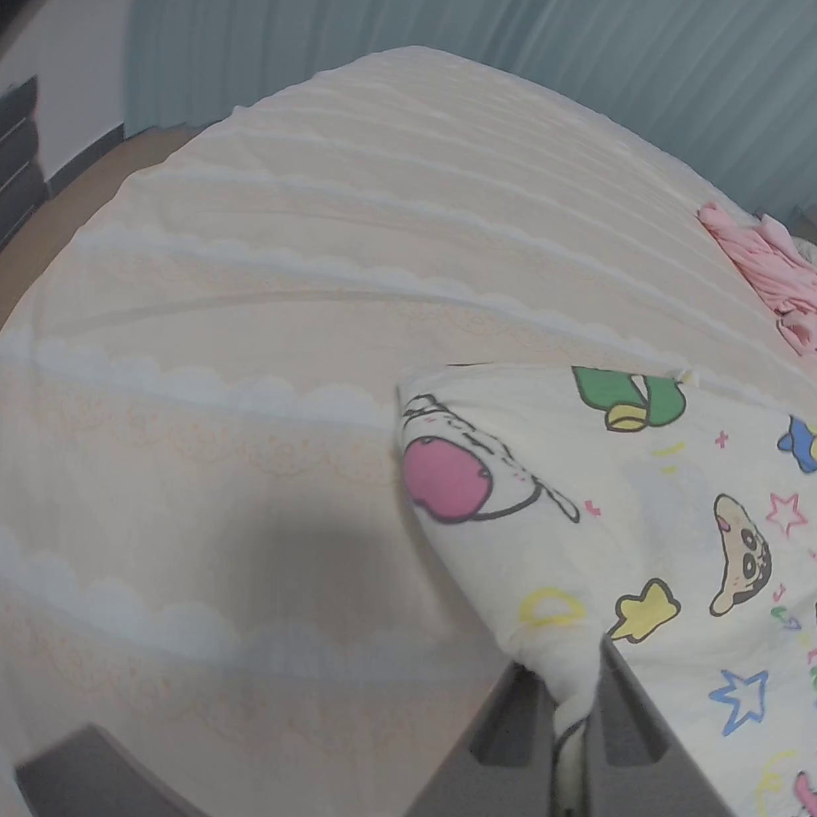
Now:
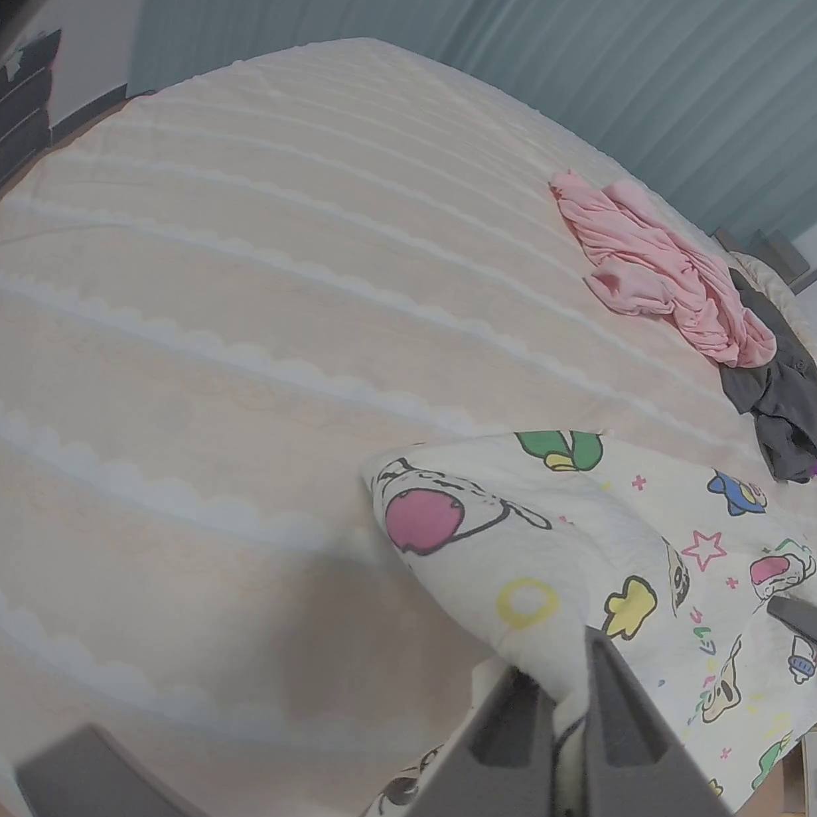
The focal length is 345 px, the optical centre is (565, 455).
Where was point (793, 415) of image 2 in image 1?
out of view
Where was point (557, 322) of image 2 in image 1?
[795, 381]
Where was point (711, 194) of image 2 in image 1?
[752, 178]
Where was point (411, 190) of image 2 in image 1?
[669, 257]
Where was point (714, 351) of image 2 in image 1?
out of view
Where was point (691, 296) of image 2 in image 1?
out of view
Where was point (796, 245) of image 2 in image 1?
out of view
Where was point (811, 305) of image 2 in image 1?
out of view
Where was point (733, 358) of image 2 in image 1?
out of view
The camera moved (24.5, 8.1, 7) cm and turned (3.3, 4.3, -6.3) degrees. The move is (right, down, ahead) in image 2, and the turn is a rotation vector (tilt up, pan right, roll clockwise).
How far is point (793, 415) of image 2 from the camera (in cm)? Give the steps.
Same point in image 1: out of view, so can't triangulate
Depth by eye ≈ 44.8 cm
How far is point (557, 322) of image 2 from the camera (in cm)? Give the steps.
Same point in image 1: (795, 381)
Lens distortion: too large to triangulate
Depth by eye ≈ 28.9 cm
